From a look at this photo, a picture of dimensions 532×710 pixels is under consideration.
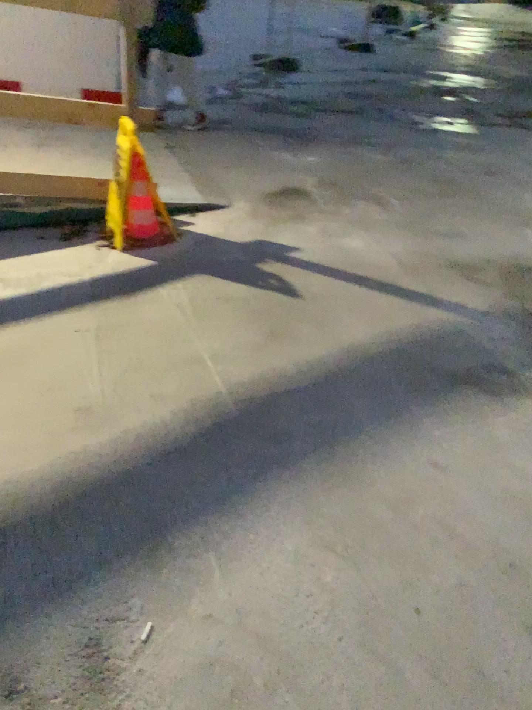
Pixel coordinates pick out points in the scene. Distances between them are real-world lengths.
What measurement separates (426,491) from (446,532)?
157mm

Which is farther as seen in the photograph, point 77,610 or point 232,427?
point 232,427

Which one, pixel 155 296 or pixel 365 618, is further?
pixel 155 296

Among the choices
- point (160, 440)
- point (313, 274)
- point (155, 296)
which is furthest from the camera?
point (313, 274)

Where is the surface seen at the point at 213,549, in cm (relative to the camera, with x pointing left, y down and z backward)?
(14, 55, -160)

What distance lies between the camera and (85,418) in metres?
2.04

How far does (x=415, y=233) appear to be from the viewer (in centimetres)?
358

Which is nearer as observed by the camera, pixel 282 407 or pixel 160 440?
pixel 160 440

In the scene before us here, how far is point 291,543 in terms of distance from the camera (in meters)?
1.62

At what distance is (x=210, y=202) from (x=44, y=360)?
5.92 feet

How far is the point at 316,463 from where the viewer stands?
1882 mm

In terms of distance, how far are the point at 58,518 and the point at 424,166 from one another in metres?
4.13

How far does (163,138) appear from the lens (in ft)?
16.3

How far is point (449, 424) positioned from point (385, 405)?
0.76ft

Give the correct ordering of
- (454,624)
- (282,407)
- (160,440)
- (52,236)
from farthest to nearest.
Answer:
(52,236), (282,407), (160,440), (454,624)

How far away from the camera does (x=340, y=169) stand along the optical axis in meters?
4.61

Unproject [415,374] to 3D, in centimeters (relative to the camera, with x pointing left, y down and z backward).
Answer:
(-60, 11, -232)

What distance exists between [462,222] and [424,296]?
1171mm

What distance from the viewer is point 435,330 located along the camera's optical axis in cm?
262

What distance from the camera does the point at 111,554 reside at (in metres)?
1.59

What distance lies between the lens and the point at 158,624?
1422mm

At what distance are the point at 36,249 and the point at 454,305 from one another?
2.20m

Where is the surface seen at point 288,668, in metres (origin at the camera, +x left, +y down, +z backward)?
(-0.05, 0.74, -1.34)
